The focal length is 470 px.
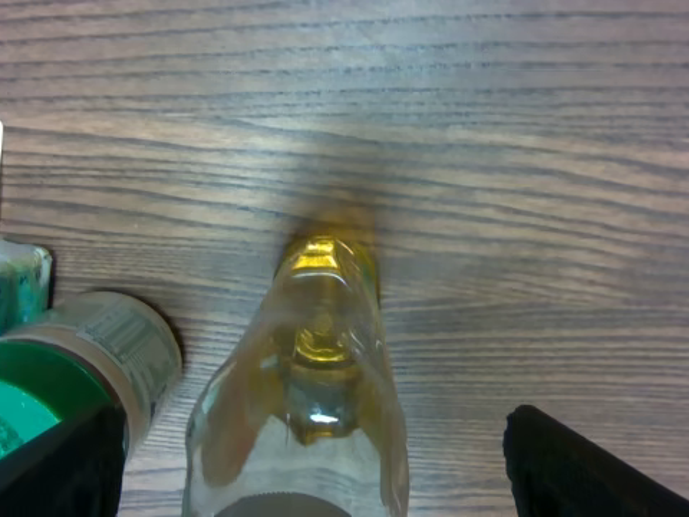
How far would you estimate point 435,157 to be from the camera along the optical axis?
0.194 m

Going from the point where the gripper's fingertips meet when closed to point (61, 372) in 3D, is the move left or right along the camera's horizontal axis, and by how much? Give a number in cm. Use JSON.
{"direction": "left", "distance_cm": 8.4}

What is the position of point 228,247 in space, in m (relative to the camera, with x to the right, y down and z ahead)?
(-0.051, -0.005, 0.203)

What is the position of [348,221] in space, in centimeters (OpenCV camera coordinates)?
(0.1, -1.6, 20.0)

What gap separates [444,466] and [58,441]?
19.6 cm

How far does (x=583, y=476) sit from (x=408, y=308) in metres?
0.137

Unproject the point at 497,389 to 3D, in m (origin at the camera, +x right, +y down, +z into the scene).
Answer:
(0.070, 0.061, 0.217)

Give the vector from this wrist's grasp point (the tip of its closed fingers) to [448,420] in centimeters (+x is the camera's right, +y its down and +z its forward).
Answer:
(5.3, 4.1, 12.6)

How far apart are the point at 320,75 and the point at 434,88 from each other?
4.6cm

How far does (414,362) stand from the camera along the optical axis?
21.4 cm

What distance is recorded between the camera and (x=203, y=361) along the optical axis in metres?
0.215

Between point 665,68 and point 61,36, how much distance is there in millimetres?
242

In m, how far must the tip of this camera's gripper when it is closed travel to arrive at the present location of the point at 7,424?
0.102

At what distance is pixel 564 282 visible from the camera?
0.674ft

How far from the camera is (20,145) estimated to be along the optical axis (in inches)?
7.61

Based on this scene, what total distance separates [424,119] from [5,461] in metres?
0.173

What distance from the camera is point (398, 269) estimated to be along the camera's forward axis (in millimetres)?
205

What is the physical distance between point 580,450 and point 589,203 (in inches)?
5.87

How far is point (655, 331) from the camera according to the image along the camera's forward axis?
21.0 cm

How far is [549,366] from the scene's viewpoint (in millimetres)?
214

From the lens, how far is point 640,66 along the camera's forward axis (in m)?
0.186

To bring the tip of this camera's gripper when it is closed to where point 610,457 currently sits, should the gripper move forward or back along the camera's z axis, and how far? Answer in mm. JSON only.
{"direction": "back", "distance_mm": 22}

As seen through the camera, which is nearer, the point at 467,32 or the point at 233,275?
the point at 467,32
